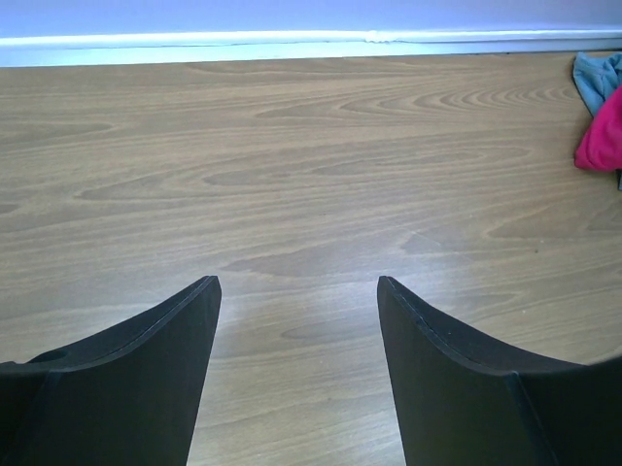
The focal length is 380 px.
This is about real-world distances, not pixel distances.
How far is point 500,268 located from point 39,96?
1.716 ft

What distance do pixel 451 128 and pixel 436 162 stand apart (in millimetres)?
51

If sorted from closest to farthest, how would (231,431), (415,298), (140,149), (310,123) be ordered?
(415,298), (231,431), (140,149), (310,123)

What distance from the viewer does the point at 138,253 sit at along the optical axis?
36.6cm

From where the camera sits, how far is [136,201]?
377 mm

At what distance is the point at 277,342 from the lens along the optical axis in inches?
14.57

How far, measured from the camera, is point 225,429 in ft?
1.14

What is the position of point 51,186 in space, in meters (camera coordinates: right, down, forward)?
(-0.254, -0.049, 0.366)

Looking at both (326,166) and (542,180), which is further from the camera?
(542,180)

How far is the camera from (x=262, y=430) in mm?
351

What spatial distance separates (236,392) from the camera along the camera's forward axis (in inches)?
13.94

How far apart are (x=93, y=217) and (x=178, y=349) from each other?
1.048 ft

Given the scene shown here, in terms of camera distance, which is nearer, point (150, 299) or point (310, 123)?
point (150, 299)

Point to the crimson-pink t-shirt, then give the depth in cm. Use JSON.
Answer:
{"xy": [601, 136], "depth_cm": 45.1}

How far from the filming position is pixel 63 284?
34.9cm

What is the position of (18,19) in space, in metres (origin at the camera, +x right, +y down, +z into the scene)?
(-0.294, -0.217, 0.376)

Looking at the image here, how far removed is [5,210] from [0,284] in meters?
0.07

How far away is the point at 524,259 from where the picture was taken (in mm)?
434
